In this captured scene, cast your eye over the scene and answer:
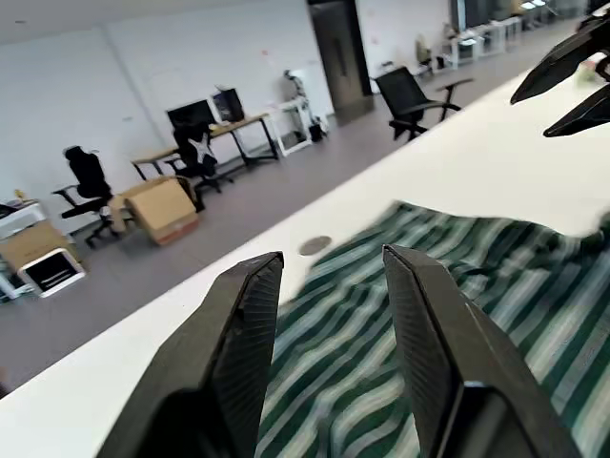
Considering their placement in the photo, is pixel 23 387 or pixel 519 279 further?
pixel 23 387

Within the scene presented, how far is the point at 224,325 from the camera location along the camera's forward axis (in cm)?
6.1

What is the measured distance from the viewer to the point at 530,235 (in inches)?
12.31

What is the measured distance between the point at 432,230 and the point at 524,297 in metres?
0.162

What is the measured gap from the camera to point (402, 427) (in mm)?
199

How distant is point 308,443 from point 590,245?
12.56 inches

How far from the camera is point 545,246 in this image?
0.295 meters

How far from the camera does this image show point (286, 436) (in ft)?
0.722

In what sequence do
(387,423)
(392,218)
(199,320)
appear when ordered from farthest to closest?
(392,218), (387,423), (199,320)

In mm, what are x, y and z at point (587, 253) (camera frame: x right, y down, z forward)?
(259, 8, 275)

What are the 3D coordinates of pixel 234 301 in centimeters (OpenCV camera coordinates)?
(-1.9, 1.3, 6.7)

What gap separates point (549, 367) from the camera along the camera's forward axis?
0.663 ft

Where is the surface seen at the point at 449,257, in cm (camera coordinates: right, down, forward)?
(15.3, 1.4, 33.7)

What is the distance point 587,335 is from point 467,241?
6.16 inches

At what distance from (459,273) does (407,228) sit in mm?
137

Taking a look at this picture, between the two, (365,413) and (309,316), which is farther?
(309,316)

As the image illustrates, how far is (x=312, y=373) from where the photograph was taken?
262mm

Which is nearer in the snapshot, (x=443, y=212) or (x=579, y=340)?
(x=579, y=340)

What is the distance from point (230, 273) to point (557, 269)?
31.2 centimetres

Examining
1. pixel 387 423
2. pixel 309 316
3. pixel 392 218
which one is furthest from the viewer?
pixel 392 218

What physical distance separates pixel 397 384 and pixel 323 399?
6.1 centimetres

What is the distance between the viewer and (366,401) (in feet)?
0.728

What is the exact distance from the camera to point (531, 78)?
252 millimetres
